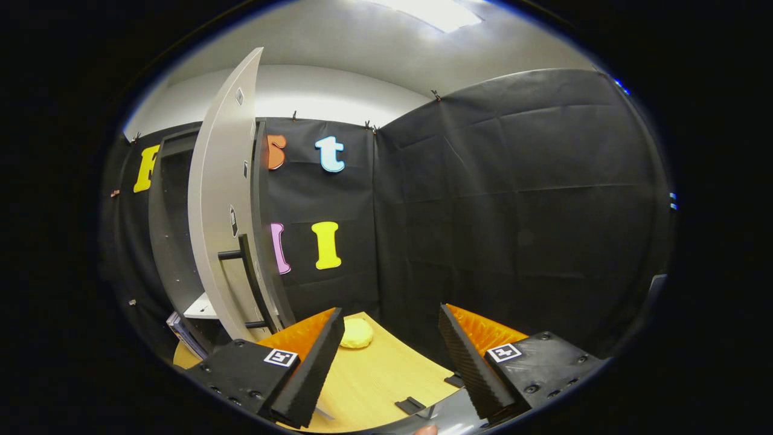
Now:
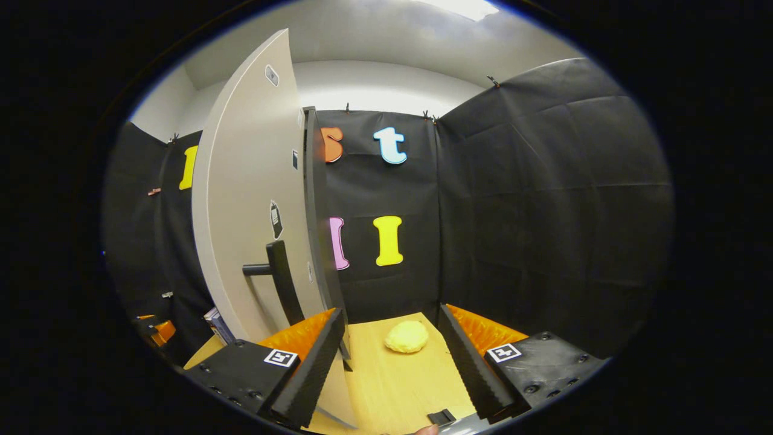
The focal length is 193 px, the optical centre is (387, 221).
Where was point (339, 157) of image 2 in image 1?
[280, 164]
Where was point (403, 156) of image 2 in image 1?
[341, 164]
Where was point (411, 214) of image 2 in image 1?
[348, 220]
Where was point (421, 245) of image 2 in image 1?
[358, 249]
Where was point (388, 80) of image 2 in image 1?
[337, 89]
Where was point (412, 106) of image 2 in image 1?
[355, 115]
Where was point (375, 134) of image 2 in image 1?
[317, 143]
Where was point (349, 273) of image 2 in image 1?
[291, 277]
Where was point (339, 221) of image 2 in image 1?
[280, 227]
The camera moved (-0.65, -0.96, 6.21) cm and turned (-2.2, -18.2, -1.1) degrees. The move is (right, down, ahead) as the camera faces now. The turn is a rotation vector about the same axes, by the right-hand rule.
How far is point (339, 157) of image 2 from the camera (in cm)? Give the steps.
Match in image 1: (280, 164)
Lens distortion: too large to triangulate
Depth ~ 86.9 cm
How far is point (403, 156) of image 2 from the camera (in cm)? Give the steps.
Match in image 1: (341, 164)
Lens distortion: too large to triangulate
Depth ~ 96.6 cm
